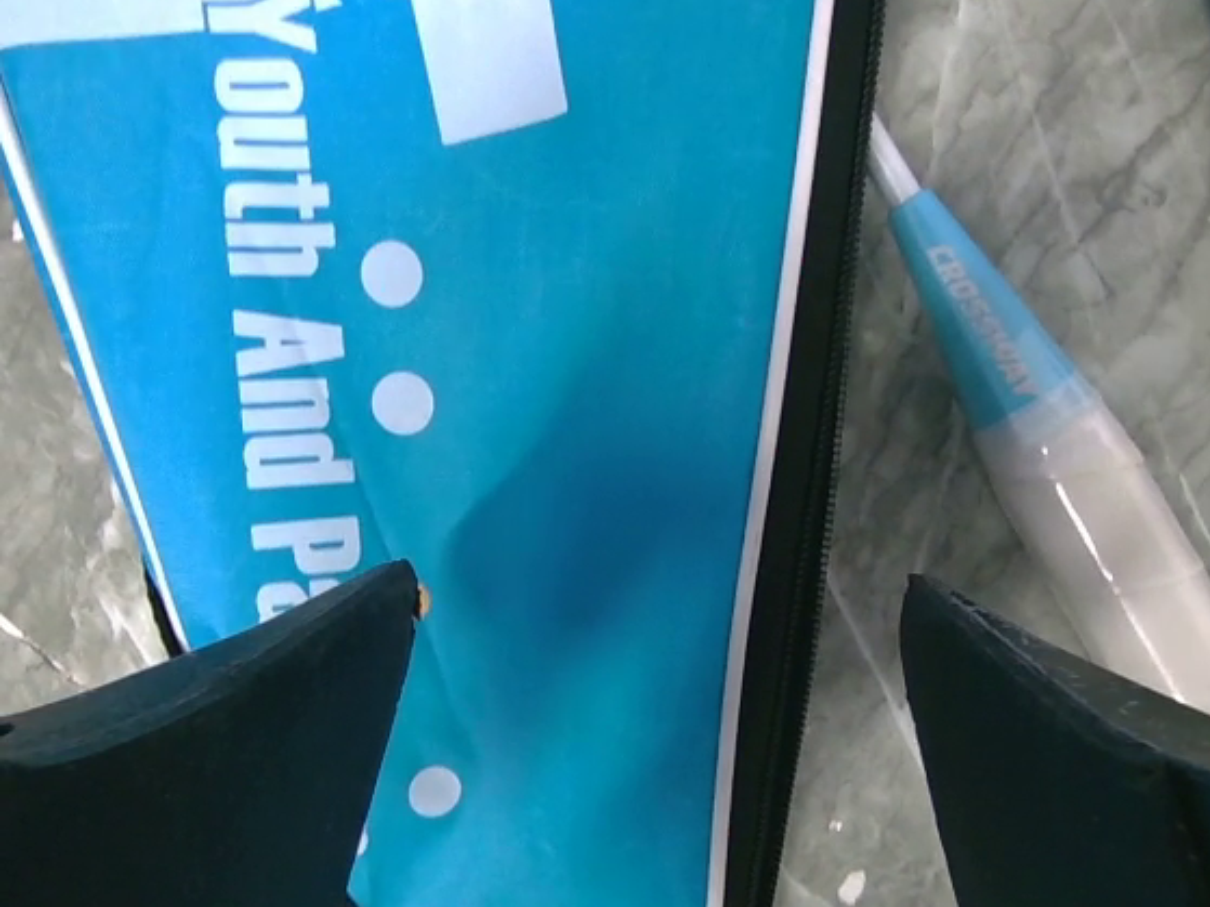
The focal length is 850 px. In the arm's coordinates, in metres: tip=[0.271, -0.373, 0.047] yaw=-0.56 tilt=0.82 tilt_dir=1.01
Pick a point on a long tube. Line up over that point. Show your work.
Long tube: pixel (1085, 505)
Spot straight below the gripper: (657, 583)
Offset right in the picture ≈ 0.078 m
Offset up in the picture ≈ 0.015 m
Picture right, in the arm's axes = (cos(yaw), sin(yaw)) = (cos(-0.56), sin(-0.56)) = (0.847, -0.531)
Picture up, in the arm's axes = (-sin(yaw), cos(yaw)) = (0.531, 0.847)
Move = offset right · picture right + offset up · picture up = 0.078 · (0.847, -0.531) + 0.015 · (0.531, 0.847) = (0.074, -0.029) m
New position = tip + move = (0.271, -0.373) + (0.074, -0.029) = (0.345, -0.402) m
Length of the move = √(0.074² + (-0.029)²) = 0.079 m
Lined up before moving (within 0.02 m)? 0.079 ≥ 0.02, so no
